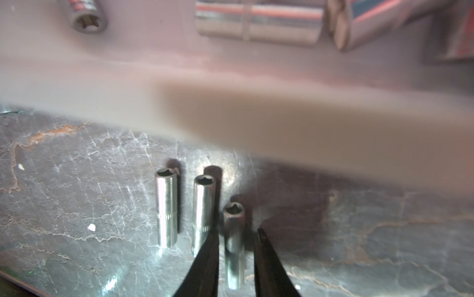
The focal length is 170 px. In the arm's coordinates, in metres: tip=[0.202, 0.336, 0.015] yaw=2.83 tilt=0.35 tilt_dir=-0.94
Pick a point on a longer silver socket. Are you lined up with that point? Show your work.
Longer silver socket: pixel (165, 175)
Spot straight below the gripper: (235, 241)
Offset right in the picture ≈ -0.040 m
Offset up in the picture ≈ 0.034 m
Picture right, in the arm's axes = (cos(yaw), sin(yaw)) = (cos(2.83), sin(2.83)) = (-0.952, 0.307)
Picture up, in the arm's axes = (-sin(yaw), cos(yaw)) = (-0.307, -0.952)
Move = offset right × picture right + offset up × picture up = -0.040 × (-0.952, 0.307) + 0.034 × (-0.307, -0.952) = (0.028, -0.045) m
Goal = tip + move = (0.202, 0.336) + (0.028, -0.045) = (0.230, 0.291) m
Length of the move = √(0.028² + (-0.045)²) = 0.053 m
Lined up (within 0.02 m)? 0.053 ≥ 0.02, so no
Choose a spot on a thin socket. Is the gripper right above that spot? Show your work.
Thin socket: pixel (234, 210)
Spot straight below the gripper: (235, 241)
Offset right in the picture ≈ -0.001 m
Offset up in the picture ≈ 0.019 m
Picture right, in the arm's axes = (cos(yaw), sin(yaw)) = (cos(2.83), sin(2.83)) = (-0.952, 0.307)
Picture up, in the arm's axes = (-sin(yaw), cos(yaw)) = (-0.307, -0.952)
Move = offset right × picture right + offset up × picture up = -0.001 × (-0.952, 0.307) + 0.019 × (-0.307, -0.952) = (-0.005, -0.018) m
Goal = tip + move = (0.202, 0.336) + (-0.005, -0.018) = (0.197, 0.318) m
Length of the move = √((-0.005)² + (-0.018)²) = 0.019 m
Lined up (within 0.02 m)? 0.019 < 0.02, so yes
